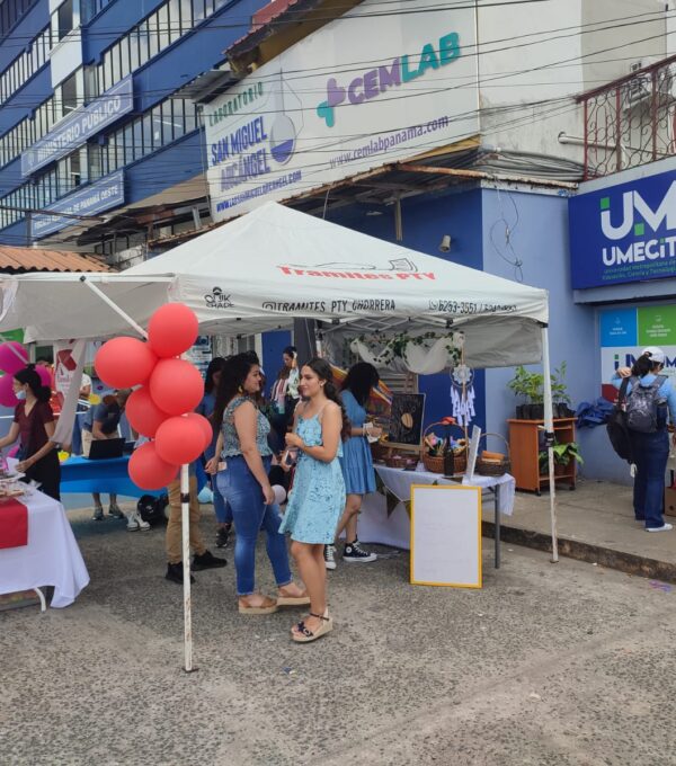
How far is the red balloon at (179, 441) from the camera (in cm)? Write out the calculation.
Edge pixels: (153, 441), (205, 441)
Actual span ≈ 29.1 cm
Apparent span = 205 - 153 = 52 px
Focal length ≈ 710 px
Depth = focal length × actual span / apparent span = 710 × 29.1 / 52 = 397.3 cm
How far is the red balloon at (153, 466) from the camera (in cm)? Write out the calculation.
Edge pixels: (133, 452), (167, 486)
Actual span ≈ 28.4 cm
Apparent span = √((167 - 133)² + (486 - 452)²) = 48 px
Depth = focal length × actual span / apparent span = 710 × 28.4 / 48 = 420.1 cm
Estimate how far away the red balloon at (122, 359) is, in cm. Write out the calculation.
Edge pixels: (94, 361), (156, 361)
Actual span ≈ 34.9 cm
Apparent span = 156 - 94 = 62 px
Depth = focal length × actual span / apparent span = 710 × 34.9 / 62 = 399.7 cm
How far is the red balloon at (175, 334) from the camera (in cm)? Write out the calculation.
Edge pixels: (172, 302), (172, 358)
Actual span ≈ 31.6 cm
Apparent span = 358 - 302 = 56 px
Depth = focal length × actual span / apparent span = 710 × 31.6 / 56 = 400.6 cm
